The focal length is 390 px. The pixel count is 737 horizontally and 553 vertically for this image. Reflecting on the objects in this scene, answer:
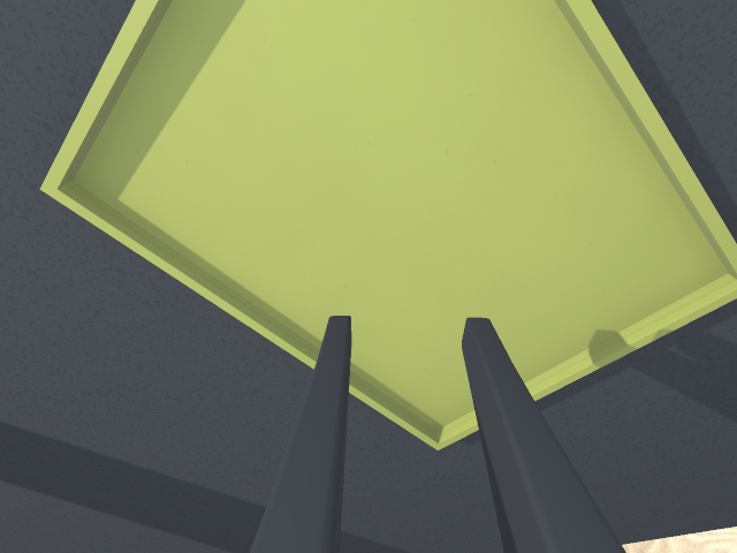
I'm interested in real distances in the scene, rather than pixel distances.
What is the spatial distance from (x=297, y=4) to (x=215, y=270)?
0.331 ft

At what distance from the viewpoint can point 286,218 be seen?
14.9cm

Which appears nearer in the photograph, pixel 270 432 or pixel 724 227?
pixel 724 227

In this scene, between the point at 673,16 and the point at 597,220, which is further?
the point at 597,220

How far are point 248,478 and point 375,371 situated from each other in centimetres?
13.8

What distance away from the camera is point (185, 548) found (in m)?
0.326

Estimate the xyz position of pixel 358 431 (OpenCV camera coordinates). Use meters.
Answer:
(-0.006, 0.090, 0.228)

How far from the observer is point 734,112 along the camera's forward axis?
0.413 ft

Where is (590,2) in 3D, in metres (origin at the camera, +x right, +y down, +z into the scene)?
(0.057, -0.071, 0.102)

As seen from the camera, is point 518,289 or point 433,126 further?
point 518,289

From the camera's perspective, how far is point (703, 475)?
240 mm

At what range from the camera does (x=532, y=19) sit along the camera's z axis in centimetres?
11.2

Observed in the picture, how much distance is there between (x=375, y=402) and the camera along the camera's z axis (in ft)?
0.639

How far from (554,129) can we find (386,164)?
0.056 meters

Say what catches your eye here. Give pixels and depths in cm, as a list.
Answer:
- tray (401, 186): 14.1 cm

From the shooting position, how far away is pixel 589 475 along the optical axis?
24.4 centimetres

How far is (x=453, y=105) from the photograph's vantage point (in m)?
0.125

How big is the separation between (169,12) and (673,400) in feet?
0.890
